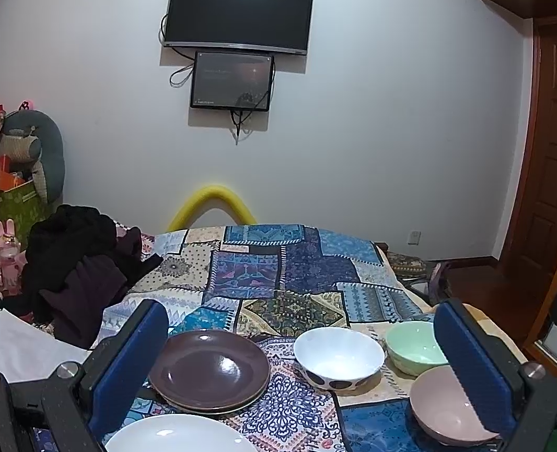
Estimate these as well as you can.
1. What distance is there between the surface at (292, 82) and the surface at (442, 137)? Reply in plain English.
100 centimetres or so.
2. distance from camera to the surface at (51, 106)? Reply in plain English.
About 136 centimetres.
3. Quick one: depth of the surface at (292, 82)? Reply in plain English.
Around 154 centimetres.
